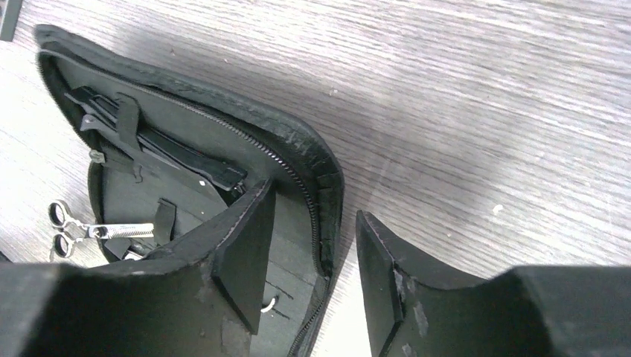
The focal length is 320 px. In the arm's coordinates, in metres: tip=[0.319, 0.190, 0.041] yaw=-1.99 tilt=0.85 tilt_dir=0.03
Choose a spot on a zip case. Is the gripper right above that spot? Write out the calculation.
Zip case: at (187, 141)
Going straight down, the gripper lands at: (310, 215)
Offset right in the image ≈ -0.067 m
Offset up in the image ≈ 0.033 m
Image right, in the arm's axes = (cos(yaw), sin(yaw)) = (cos(-1.99), sin(-1.99)) = (-0.407, -0.913)
Image up, in the arm's axes = (-sin(yaw), cos(yaw)) = (0.913, -0.407)
Move = offset right × image right + offset up × image up = -0.067 × (-0.407, -0.913) + 0.033 × (0.913, -0.407) = (0.057, 0.048) m
Target = tip + move = (0.319, 0.190) + (0.057, 0.048) = (0.376, 0.238) m
Distance to move = √(0.057² + 0.048²) = 0.075 m
Lined up (within 0.02 m)? 0.075 ≥ 0.02, so no
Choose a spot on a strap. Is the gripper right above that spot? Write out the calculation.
Strap: at (165, 213)
Going straight down, the gripper lands at: (310, 215)
Offset right in the image ≈ -0.127 m
Offset up in the image ≈ -0.018 m
Image right, in the arm's axes = (cos(yaw), sin(yaw)) = (cos(-1.99), sin(-1.99)) = (-0.407, -0.913)
Image up, in the arm's axes = (-sin(yaw), cos(yaw)) = (0.913, -0.407)
Move = offset right × image right + offset up × image up = -0.127 × (-0.407, -0.913) + (-0.018) × (0.913, -0.407) = (0.035, 0.123) m
Target = tip + move = (0.319, 0.190) + (0.035, 0.123) = (0.354, 0.313) m
Distance to move = √(0.035² + 0.123²) = 0.128 m
Lined up (within 0.02 m)? 0.128 ≥ 0.02, so no
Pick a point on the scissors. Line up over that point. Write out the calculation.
Scissors: at (59, 216)
Going straight down, the gripper lands at: (310, 215)
Offset right in the image ≈ -0.281 m
Offset up in the image ≈ -0.039 m
Image right, in the arm's axes = (cos(yaw), sin(yaw)) = (cos(-1.99), sin(-1.99)) = (-0.407, -0.913)
Image up, in the arm's axes = (-sin(yaw), cos(yaw)) = (0.913, -0.407)
Move = offset right × image right + offset up × image up = -0.281 × (-0.407, -0.913) + (-0.039) × (0.913, -0.407) = (0.079, 0.272) m
Target = tip + move = (0.319, 0.190) + (0.079, 0.272) = (0.398, 0.462) m
Distance to move = √(0.079² + 0.272²) = 0.283 m
Lined up to begin with (within 0.02 m)? 0.283 ≥ 0.02, so no
